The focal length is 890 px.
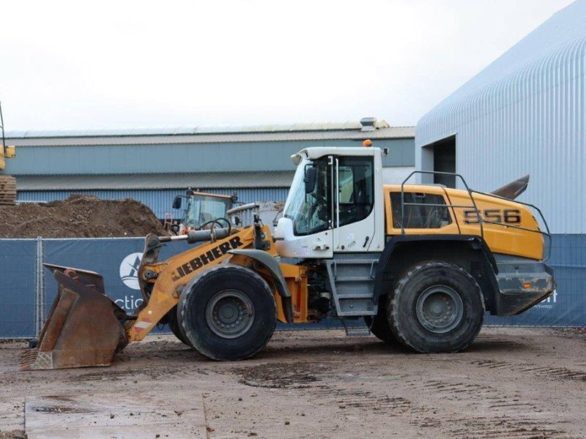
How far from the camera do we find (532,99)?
901 inches

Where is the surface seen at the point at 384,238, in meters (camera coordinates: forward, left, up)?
(12.63, -1.29, -0.26)

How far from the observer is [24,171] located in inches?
2031

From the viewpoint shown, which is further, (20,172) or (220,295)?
(20,172)

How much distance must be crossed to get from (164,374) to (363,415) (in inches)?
139

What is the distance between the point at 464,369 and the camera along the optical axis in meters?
11.0

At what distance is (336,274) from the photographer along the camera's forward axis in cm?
1253

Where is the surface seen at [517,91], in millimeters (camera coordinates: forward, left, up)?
(23969, -6014, 3424)

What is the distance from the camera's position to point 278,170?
51.3 metres

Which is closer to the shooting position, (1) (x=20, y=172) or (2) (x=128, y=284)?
(2) (x=128, y=284)

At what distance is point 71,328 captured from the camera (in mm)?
11445

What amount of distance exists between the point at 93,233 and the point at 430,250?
51.8 feet

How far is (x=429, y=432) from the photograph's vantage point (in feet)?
24.0

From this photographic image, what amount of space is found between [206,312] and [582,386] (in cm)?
486

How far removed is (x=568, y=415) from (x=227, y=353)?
205 inches

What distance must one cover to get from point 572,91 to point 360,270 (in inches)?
403

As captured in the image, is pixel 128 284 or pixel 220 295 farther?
pixel 128 284

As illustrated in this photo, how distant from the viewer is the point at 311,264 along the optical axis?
1293 centimetres

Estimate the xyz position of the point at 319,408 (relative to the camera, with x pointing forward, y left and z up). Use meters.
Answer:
(8.41, -0.25, -1.78)

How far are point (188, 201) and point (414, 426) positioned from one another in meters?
22.2

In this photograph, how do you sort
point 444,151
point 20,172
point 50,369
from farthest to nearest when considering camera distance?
point 20,172 > point 444,151 > point 50,369

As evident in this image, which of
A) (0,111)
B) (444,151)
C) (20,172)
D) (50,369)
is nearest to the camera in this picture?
(50,369)

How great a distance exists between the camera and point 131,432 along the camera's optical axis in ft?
24.3
